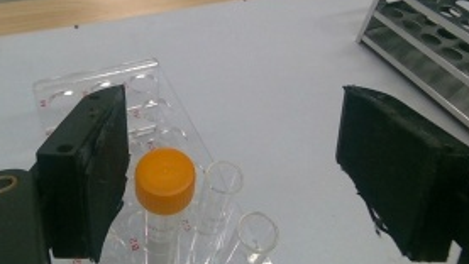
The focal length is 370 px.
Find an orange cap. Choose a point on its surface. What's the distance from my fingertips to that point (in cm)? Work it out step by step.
Where the fingertips would meet: at (229, 113), depth ≈ 11.2 cm
Orange cap: at (165, 176), depth ≈ 12.3 cm
Ahead = object depth - fingertip depth = 12.3 - 11.2 = 1.1 cm
Right of the fingertips ≈ -2.0 cm
Down from the fingertips ≈ 2.1 cm
Total distance = sqrt(ahead^2 + right^2 + down^2) = sqrt(1.1^2 + (-2.0)^2 + 2.1^2) = 3.1 cm
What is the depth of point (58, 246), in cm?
7.5
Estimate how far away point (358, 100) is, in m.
0.095
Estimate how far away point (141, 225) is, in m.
0.164
